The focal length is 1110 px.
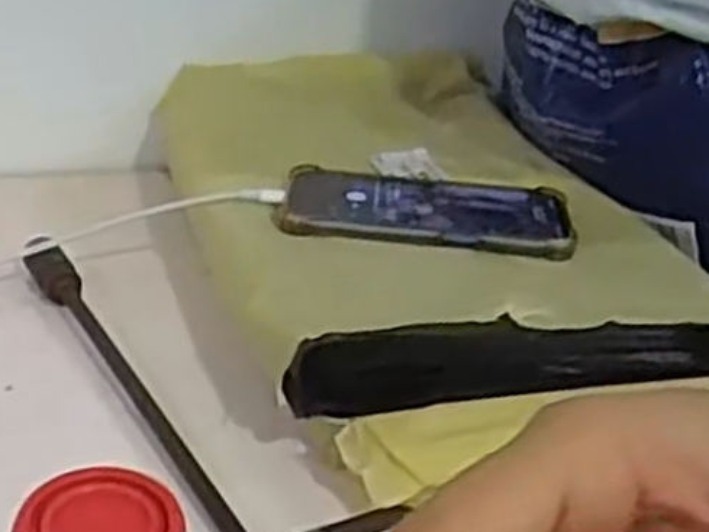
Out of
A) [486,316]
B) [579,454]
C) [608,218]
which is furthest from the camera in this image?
[608,218]

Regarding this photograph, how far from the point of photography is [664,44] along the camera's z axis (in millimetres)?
641

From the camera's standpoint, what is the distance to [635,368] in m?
0.541

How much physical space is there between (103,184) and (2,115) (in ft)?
0.289

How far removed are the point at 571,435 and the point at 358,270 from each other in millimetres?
385

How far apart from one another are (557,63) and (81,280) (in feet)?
1.057

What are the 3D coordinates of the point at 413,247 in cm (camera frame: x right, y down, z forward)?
(3.3, -1.0, 61.3)

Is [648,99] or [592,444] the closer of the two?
[592,444]

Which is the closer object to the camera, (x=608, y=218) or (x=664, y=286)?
(x=664, y=286)

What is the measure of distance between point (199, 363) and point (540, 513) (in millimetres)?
433

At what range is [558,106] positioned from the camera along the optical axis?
2.296 feet

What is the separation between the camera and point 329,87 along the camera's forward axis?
2.686ft

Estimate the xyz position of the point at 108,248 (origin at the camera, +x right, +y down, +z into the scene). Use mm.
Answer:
(-162, -11, 725)

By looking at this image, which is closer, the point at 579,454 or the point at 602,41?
the point at 579,454

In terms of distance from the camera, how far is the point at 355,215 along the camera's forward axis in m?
0.633

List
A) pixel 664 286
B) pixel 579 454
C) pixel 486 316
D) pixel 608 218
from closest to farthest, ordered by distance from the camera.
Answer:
pixel 579 454, pixel 486 316, pixel 664 286, pixel 608 218

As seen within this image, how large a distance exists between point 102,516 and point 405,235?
14.13 inches

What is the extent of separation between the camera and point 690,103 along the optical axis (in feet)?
2.099

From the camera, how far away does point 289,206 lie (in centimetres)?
64.0

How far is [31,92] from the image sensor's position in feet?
2.620

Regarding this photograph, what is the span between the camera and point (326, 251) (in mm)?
598

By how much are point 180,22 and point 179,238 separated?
19.3 cm

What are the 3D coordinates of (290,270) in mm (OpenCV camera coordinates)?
(-33, 2, 575)
